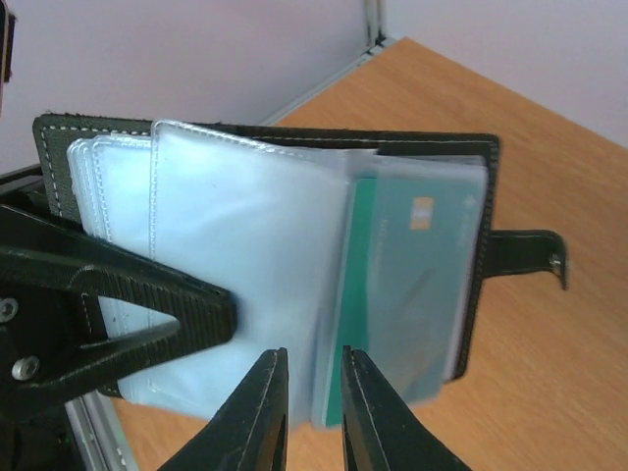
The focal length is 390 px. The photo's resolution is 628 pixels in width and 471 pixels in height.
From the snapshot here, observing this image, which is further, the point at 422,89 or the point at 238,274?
the point at 422,89

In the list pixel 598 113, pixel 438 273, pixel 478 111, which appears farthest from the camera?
pixel 478 111

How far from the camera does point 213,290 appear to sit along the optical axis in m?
0.110

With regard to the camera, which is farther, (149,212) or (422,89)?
(422,89)

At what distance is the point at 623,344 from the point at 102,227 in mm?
477

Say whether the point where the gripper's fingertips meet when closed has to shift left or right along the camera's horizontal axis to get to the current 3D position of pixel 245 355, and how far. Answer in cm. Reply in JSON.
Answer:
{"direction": "left", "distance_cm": 2.1}

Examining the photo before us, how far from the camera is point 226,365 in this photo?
0.397 feet

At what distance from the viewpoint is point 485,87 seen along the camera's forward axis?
0.599 metres

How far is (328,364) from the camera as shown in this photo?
119mm

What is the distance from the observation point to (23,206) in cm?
12.2

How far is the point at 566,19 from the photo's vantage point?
1.538 ft

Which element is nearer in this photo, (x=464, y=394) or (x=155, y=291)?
(x=155, y=291)

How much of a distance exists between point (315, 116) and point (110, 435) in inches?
20.55

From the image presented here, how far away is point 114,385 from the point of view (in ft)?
0.417

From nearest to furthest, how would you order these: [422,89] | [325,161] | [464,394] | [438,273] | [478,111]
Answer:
[325,161] < [438,273] < [464,394] < [478,111] < [422,89]

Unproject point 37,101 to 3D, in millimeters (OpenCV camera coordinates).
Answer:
(-342, -164, 477)

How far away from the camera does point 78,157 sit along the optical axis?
102 millimetres

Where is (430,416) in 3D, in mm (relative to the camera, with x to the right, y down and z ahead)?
(119, 183, 382)

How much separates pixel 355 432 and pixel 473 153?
89 millimetres

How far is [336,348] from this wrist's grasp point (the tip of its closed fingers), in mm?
23

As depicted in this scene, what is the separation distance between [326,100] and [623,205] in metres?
0.442

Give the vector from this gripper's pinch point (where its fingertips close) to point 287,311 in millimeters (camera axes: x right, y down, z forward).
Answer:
(-7, -11, 18)

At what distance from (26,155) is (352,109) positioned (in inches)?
18.59

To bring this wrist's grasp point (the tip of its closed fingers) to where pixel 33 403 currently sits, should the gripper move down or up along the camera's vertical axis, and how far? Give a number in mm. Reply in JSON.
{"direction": "down", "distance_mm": 18}

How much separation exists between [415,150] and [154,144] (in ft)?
0.238

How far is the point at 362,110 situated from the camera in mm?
623

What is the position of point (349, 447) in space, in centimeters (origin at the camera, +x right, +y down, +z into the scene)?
(0.8, 4.6, 8.2)
